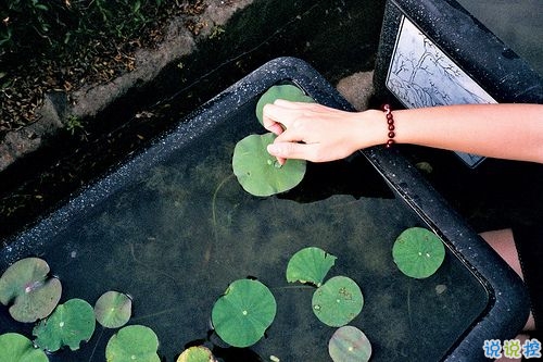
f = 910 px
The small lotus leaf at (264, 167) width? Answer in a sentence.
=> It's about 0.11 metres across.
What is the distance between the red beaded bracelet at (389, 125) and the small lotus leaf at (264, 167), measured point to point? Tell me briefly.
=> Straight line: 0.20 metres.
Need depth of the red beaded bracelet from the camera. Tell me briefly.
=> Roughly 1.35 metres.
